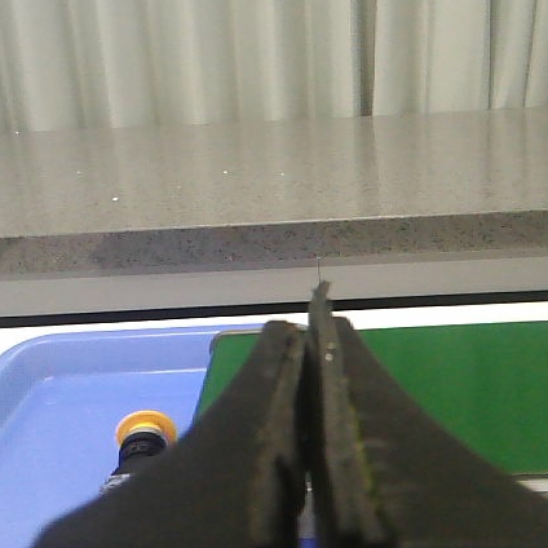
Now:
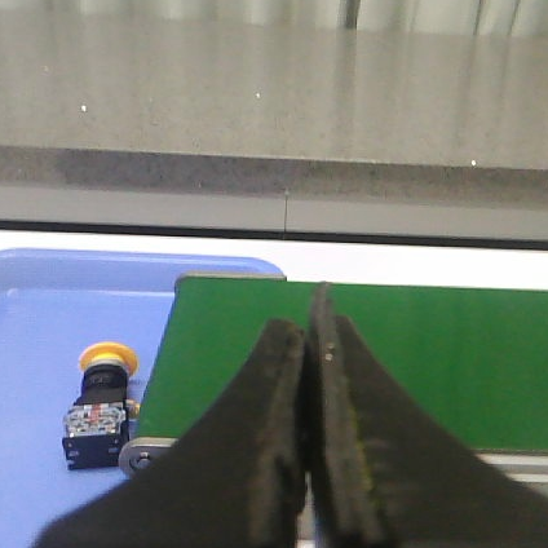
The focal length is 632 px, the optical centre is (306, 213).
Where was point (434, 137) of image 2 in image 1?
[462, 192]
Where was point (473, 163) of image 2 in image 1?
[504, 209]
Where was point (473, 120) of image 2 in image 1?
[499, 175]
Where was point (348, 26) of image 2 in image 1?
[364, 114]
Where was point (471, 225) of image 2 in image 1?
[512, 275]
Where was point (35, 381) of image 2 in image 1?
[72, 462]
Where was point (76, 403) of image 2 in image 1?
[114, 474]
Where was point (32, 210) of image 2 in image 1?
[67, 299]
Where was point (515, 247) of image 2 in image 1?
out of view
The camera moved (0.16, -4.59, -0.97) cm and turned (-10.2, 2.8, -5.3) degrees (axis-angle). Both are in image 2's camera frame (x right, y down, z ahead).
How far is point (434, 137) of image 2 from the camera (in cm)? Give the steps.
Same point in image 1: (462, 192)
Lens distortion: small
Corrected for the turn = (462, 192) rotated by (10.2, -2.8, 5.3) degrees = (439, 92)
Disparity in y = 92 - 137 = -45 px
Pixels from centre = 92 - 213 = -121 px
Depth = (focal length * move down - pixels from centre * move ahead) / disparity = (632 * (-4.59) - (-121) * (-0.97)) / (-45) = (-2900.88 - 117.37) / (-45) = -3018.25 / (-45) = 67.1 cm
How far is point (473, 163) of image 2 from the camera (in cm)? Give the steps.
Same point in image 1: (504, 209)
Lens distortion: small
Corrected for the turn = (504, 209) rotated by (10.2, -2.8, 5.3) degrees = (478, 113)
Disparity in y = 113 - 163 = -50 px
Pixels from centre = 113 - 213 = -100 px
Depth = (focal length * move down - pixels from centre * move ahead) / disparity = (632 * (-4.59) - (-100) * (-0.97)) / (-50) = (-2900.88 - 97) / (-50) = -2997.88 / (-50) = 60.0 cm
